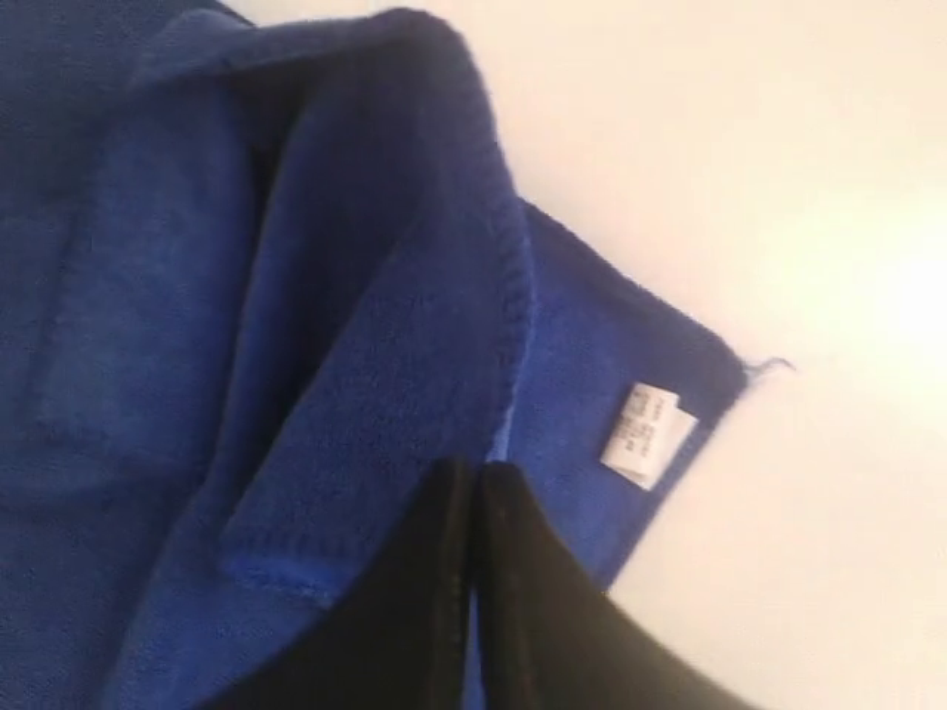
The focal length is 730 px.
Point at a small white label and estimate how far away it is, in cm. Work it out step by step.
Location: (653, 429)
Edge pixels: (628, 478), (671, 392)
Size in pixels = √((671 - 628)² + (478 - 392)²) = 96 px
Physical size ≈ 2.8 cm
Depth = focal length · physical size / size in pixels = 730 · 2.8 / 96 = 21.3 cm
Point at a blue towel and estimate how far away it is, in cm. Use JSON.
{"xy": [284, 287], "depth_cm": 19.3}
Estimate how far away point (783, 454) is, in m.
0.218
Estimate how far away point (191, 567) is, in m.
0.194
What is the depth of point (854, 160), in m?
0.227
